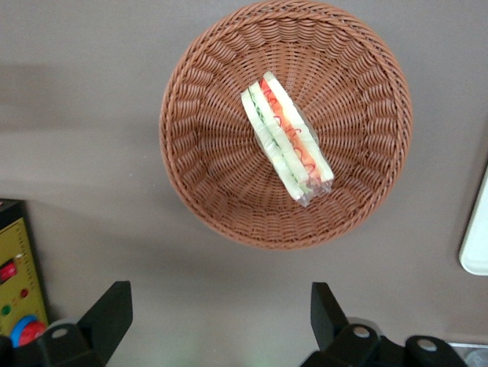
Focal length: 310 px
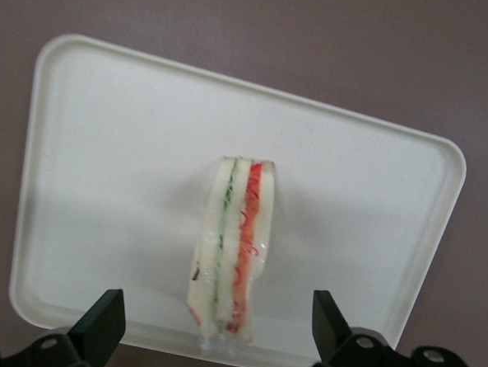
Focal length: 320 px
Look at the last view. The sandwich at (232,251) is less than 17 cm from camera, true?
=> Nope
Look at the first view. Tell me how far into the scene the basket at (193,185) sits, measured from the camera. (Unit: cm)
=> 39.9 cm from the camera.
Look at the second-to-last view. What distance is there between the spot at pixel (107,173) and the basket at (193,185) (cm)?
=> I'd say 14.2 cm.
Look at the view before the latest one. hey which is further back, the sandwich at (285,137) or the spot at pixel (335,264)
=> The spot at pixel (335,264) is further.
